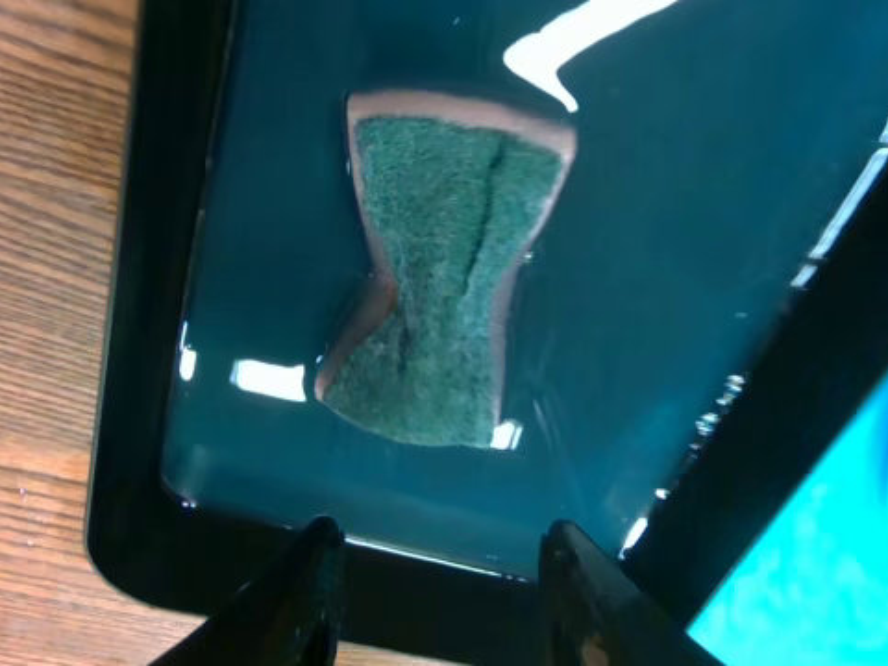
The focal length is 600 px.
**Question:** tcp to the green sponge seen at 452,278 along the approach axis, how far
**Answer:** approx. 2.9 in

